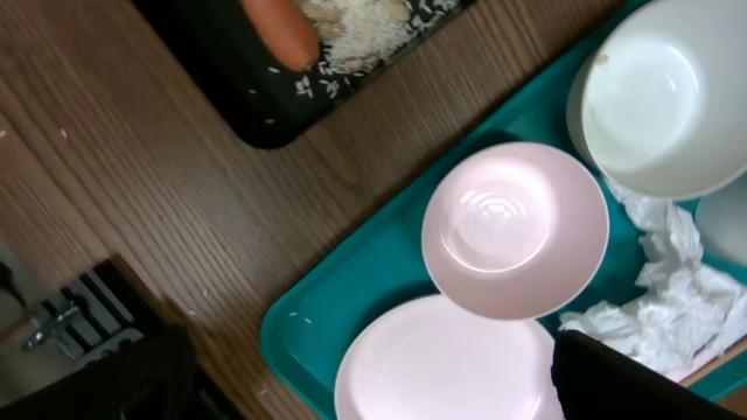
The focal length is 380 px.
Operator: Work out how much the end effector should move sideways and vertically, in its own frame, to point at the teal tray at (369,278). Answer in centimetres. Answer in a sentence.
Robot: The alignment correction needed for the teal tray at (369,278) in the tool frame is 0.4 centimetres left and 10.8 centimetres down.
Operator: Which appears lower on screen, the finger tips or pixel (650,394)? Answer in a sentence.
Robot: In the camera image, pixel (650,394) appears lower than the finger tips.
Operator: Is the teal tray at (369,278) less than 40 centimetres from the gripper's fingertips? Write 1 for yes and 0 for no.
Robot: 1
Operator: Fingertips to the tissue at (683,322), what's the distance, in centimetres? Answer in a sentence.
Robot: Right now, the tissue at (683,322) is 26.5 centimetres from the gripper tips.
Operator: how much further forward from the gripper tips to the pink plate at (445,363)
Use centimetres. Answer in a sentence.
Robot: Looking down the gripper's axis, the fingertips are behind the pink plate at (445,363) by 15.8 centimetres.
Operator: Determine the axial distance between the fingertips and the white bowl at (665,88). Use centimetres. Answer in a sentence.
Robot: Depth-wise, along the approach, the white bowl at (665,88) lies in front of the fingers by 20.2 centimetres.
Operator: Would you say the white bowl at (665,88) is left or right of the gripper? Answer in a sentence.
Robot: To grasp the white bowl at (665,88), the jaws have to slide right.
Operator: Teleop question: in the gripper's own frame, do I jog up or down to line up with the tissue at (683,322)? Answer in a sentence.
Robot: In the end effector's frame, pointing straight at the tissue at (683,322) requires the gripper to move down.
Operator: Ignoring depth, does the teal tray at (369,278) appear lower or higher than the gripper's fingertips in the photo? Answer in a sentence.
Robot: The teal tray at (369,278) is higher in the photo.
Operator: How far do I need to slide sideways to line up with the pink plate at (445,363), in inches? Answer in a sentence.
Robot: The off-center distance of the pink plate at (445,363) from the gripper centerline is 2.4 inches right.
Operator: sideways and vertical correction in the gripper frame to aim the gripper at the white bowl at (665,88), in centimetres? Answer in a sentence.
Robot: The alignment correction needed for the white bowl at (665,88) in the gripper's frame is 20.3 centimetres right and 3.4 centimetres up.
